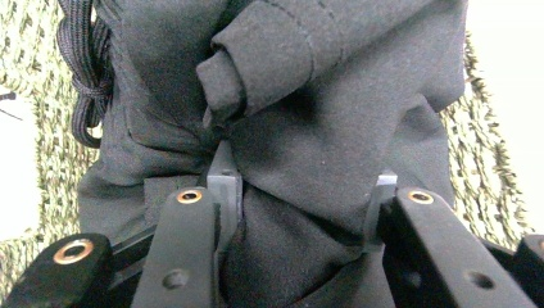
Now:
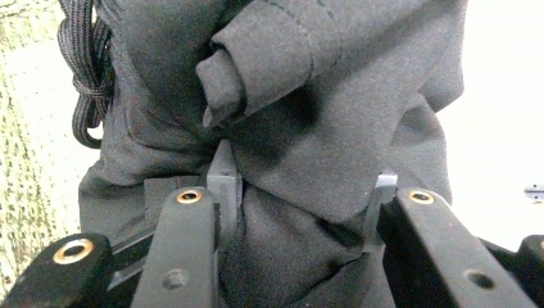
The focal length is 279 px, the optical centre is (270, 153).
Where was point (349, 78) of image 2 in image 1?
moved
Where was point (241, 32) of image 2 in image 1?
moved
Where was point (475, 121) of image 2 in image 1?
out of view
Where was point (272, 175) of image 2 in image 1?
moved
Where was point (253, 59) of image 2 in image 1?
moved
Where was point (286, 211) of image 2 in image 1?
moved
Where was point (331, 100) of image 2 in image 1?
moved
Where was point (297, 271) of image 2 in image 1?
moved
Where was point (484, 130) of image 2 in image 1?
out of view
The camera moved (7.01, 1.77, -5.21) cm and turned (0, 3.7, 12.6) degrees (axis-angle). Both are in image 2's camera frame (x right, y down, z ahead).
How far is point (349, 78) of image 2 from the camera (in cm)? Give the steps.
Same point in image 1: it moved, so can't triangulate
Estimated depth ≈ 7.2 cm
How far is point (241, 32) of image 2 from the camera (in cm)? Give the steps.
Same point in image 1: it moved, so can't triangulate
Estimated depth ≈ 6.0 cm
